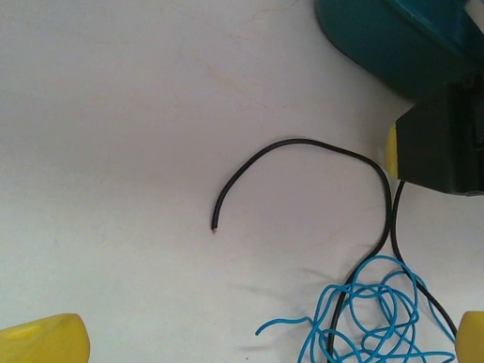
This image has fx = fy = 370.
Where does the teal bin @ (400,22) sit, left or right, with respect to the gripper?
Right, judging by the image.
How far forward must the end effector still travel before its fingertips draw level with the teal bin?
17.2 centimetres along the approach axis.
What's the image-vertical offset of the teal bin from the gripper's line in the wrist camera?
Roughly 7.0 centimetres up.
